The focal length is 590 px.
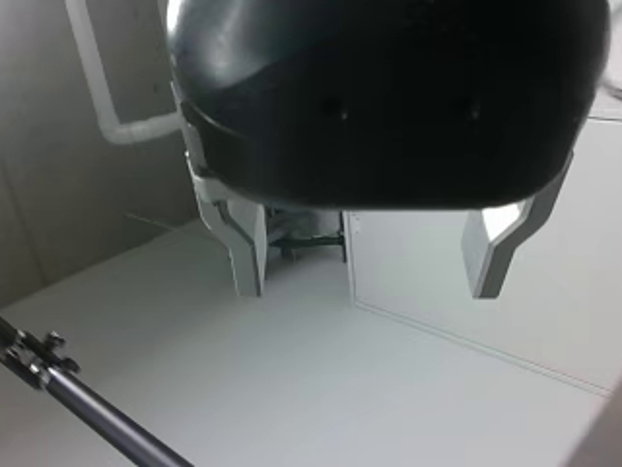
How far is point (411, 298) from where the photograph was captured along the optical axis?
70.13 inches

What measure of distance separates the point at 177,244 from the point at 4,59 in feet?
3.116

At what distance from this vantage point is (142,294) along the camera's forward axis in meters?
2.218

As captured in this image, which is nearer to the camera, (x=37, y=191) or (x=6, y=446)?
(x=6, y=446)

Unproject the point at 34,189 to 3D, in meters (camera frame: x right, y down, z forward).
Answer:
(-1.040, -0.164, 2.254)

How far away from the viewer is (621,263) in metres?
1.277

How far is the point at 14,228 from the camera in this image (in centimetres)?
223.8

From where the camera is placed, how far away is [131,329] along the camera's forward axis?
200.0cm

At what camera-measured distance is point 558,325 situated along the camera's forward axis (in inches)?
57.16

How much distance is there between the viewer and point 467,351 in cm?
168.4

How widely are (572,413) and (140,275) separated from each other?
5.373ft

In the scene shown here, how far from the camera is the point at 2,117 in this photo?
2118mm

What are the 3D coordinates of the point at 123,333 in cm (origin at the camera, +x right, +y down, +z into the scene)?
(-62.8, 33.6, 198.9)

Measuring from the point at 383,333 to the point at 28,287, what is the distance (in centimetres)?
142.3

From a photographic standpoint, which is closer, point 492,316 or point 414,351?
point 492,316

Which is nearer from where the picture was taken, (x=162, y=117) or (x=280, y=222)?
(x=162, y=117)

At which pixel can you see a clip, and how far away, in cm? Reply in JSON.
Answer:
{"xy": [30, 355], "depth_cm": 68.6}

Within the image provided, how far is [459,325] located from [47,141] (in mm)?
1636
